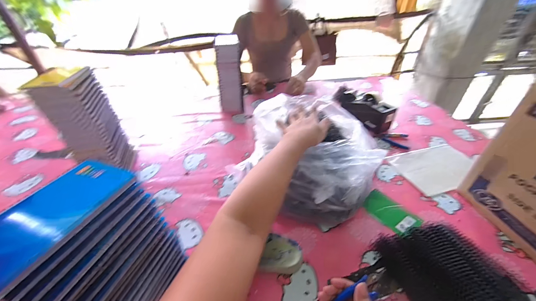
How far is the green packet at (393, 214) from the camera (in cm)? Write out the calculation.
Endpoints: (370, 192), (419, 225)
Physical size ≈ 14.1 cm
Size in pixels = √((419 - 370)² + (225 - 192)²) = 59 px
Focal length ≈ 230 px
Depth = focal length × physical size / size in pixels = 230 × 14.1 / 59 = 55.0 cm
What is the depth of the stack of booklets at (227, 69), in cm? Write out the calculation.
Endpoints: (225, 34), (232, 114)
Physical size ≈ 32.2 cm
Size in pixels = √((232 - 225)² + (114 - 34)²) = 80 px
Depth = focal length × physical size / size in pixels = 230 × 32.2 / 80 = 92.6 cm
